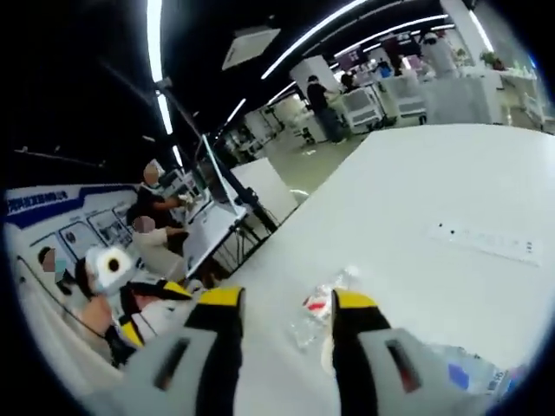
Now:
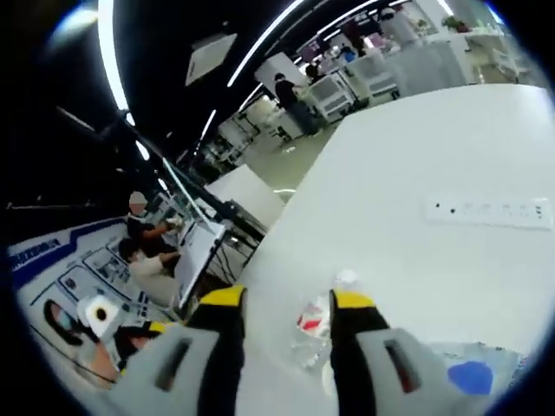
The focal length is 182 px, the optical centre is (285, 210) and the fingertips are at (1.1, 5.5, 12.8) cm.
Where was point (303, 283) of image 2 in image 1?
[309, 274]
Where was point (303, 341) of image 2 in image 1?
[303, 325]
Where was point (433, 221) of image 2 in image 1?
[436, 241]
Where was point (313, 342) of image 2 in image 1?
[313, 325]
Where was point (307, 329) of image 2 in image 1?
[312, 310]
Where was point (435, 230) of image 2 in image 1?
[437, 249]
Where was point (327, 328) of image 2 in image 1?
[329, 314]
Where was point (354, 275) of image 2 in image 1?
[357, 271]
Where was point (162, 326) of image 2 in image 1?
[178, 287]
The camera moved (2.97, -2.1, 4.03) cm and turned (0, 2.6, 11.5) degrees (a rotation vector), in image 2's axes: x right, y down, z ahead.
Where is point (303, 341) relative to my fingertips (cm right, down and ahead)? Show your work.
Same point in image 1: (303, 325)
Lens distortion: too large to triangulate
Depth ≈ 26.0 cm
Right of the camera ≈ 3.3 cm
Down from the camera ≈ 23.4 cm
From the fingertips = (right, down, depth) − fingertips = (3.3, 23.4, 26.0) − (1.1, 5.5, 12.8) = (2.2, 17.9, 13.2) cm
Would closing now pinch that exact spot? no
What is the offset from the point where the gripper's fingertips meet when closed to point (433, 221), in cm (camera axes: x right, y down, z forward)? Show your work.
Same point in image 1: (436, 241)
Lens distortion: too large to triangulate
Depth ≈ 23.4 cm
Right of the camera ≈ 25.1 cm
Down from the camera ≈ 1.9 cm
From the fingertips = (right, down, depth) − fingertips = (25.1, 1.9, 23.4) − (1.1, 5.5, 12.8) = (24.0, -3.6, 10.6) cm
Would closing now pinch that exact spot? no
